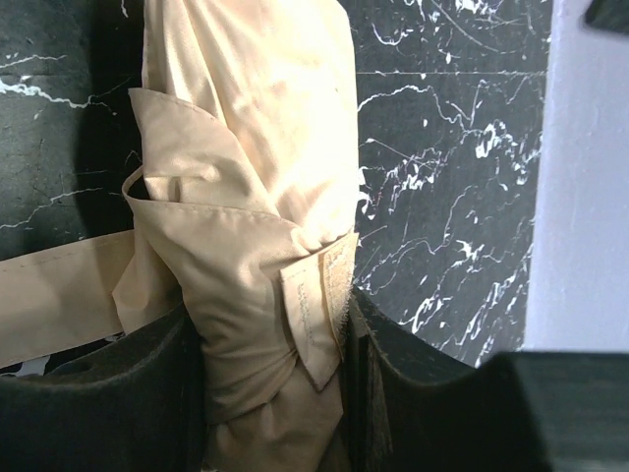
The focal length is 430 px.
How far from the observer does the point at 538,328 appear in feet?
1.840

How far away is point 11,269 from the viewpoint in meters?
0.101

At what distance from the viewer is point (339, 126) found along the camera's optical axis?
112mm

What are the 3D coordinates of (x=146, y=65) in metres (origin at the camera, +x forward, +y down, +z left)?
(0.099, -0.040, 0.039)

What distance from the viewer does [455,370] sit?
2.85 inches

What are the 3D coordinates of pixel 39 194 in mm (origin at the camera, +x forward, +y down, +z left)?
(105, -11, 69)

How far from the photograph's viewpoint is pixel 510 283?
0.465 m

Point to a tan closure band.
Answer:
[12, 296]

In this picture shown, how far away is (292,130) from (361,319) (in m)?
0.048

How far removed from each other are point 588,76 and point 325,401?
1.639ft

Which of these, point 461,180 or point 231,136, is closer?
point 231,136

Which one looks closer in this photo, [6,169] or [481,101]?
[6,169]

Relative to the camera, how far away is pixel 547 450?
0.108 ft

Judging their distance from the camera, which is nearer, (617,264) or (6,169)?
(6,169)

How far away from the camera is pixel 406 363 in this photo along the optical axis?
76 millimetres

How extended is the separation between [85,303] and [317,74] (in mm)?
86

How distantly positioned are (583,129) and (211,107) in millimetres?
500

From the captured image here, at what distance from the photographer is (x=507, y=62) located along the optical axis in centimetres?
35.9
